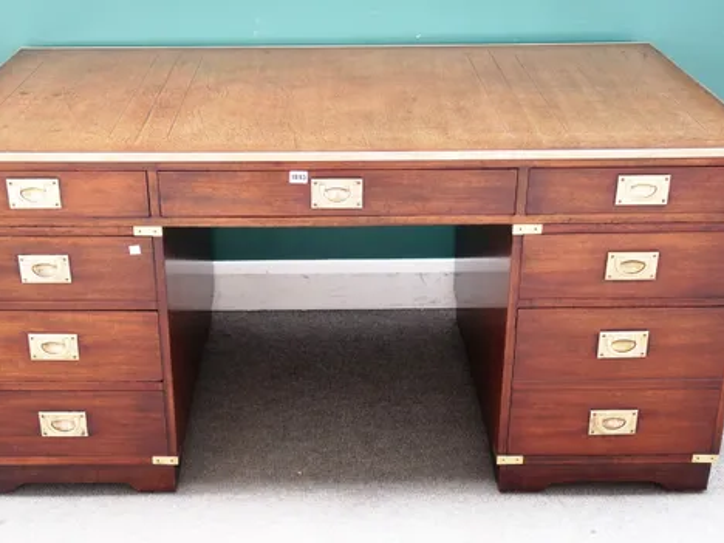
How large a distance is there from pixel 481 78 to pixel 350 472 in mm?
837

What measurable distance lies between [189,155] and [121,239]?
0.20m

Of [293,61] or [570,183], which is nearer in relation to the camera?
[570,183]

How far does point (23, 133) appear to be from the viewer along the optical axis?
167 cm

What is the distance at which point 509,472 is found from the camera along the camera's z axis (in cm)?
190

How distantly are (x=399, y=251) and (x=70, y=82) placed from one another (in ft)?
3.03

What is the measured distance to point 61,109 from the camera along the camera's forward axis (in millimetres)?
1800

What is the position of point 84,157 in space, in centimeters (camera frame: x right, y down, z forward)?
(-45, -18, 158)

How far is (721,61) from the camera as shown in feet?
7.63

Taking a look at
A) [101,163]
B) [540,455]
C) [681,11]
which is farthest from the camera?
[681,11]

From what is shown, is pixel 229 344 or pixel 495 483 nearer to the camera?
pixel 495 483

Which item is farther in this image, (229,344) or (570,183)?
(229,344)

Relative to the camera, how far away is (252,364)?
234cm

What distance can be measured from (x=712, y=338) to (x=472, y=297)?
0.57 meters

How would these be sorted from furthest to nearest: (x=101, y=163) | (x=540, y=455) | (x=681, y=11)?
(x=681, y=11) → (x=540, y=455) → (x=101, y=163)

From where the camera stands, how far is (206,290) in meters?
2.34

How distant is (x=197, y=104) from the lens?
5.98ft

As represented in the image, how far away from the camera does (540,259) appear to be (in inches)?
66.8

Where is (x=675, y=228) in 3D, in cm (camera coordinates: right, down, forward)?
(53, -7, 167)

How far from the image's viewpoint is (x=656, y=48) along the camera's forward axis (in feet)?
7.37

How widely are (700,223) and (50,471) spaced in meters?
1.28

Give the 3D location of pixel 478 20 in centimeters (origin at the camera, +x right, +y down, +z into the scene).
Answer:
(27, -57, 225)

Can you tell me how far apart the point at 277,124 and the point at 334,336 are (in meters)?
0.84
